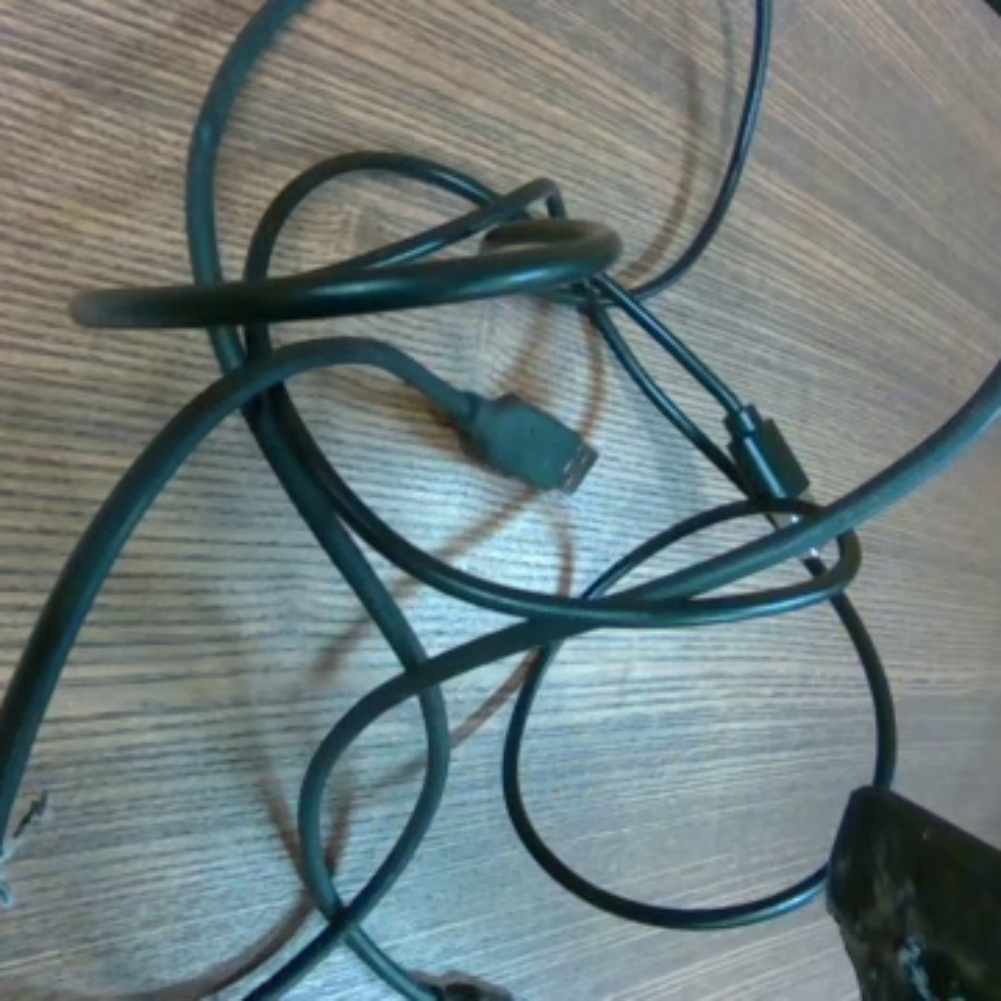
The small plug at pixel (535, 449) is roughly 1.5cm across.
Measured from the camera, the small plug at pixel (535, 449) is 19.2cm away.
